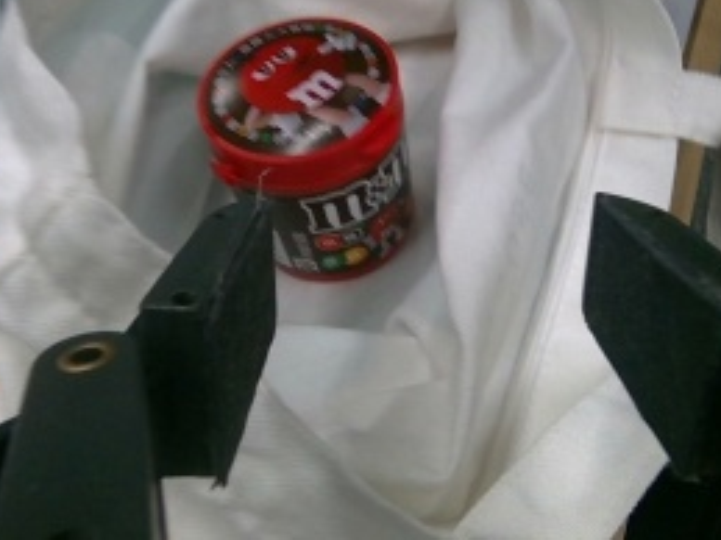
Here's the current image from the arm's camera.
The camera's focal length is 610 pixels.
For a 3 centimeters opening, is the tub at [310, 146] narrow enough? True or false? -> false
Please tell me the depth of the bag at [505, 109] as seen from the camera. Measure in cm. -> 19.8 centimeters
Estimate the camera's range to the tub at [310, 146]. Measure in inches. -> 6.8 inches
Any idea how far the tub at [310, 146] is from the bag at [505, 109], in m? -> 0.068 meters
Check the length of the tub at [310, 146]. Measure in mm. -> 92 millimeters
